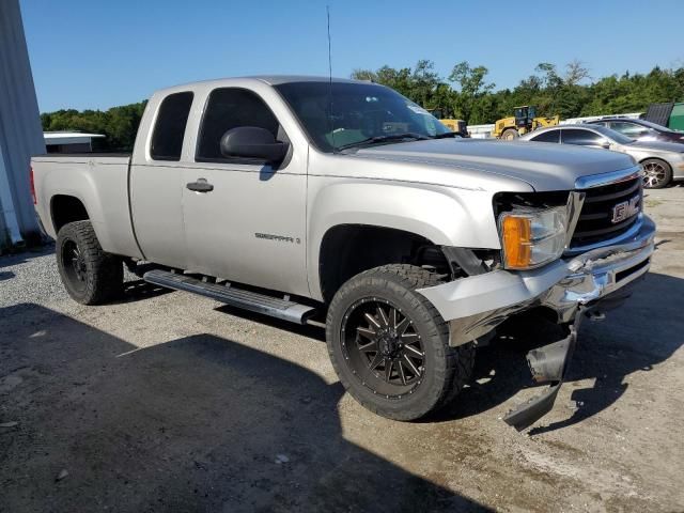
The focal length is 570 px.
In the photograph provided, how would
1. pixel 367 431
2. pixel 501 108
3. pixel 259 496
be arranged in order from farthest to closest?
pixel 501 108 → pixel 367 431 → pixel 259 496

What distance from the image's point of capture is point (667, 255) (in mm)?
6711

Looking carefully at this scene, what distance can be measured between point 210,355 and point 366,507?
2.16m

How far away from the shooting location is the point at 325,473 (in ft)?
9.24

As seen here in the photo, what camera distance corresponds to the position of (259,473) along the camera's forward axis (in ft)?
9.32

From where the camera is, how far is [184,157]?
4.38 m

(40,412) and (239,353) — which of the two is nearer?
(40,412)

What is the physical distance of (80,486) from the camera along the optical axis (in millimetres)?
2795

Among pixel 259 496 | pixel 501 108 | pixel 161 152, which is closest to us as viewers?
pixel 259 496

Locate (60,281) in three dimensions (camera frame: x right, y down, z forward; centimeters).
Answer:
(-339, 30, 682)

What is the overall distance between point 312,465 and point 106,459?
1118 millimetres

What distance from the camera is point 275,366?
4125 mm

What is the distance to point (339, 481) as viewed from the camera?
9.04ft

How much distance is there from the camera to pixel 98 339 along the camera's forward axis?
4816mm

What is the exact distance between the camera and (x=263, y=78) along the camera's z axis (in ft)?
13.6

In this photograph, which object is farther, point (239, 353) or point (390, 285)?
point (239, 353)

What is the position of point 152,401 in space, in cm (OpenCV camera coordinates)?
(-123, 94, 366)

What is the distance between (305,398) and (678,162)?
11608mm

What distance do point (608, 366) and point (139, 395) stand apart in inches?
125

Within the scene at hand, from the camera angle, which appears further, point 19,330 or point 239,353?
point 19,330

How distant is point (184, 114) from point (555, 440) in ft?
11.6

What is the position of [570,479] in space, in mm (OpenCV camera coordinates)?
(1084, 1058, 2689)

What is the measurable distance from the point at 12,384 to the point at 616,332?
4.51 meters
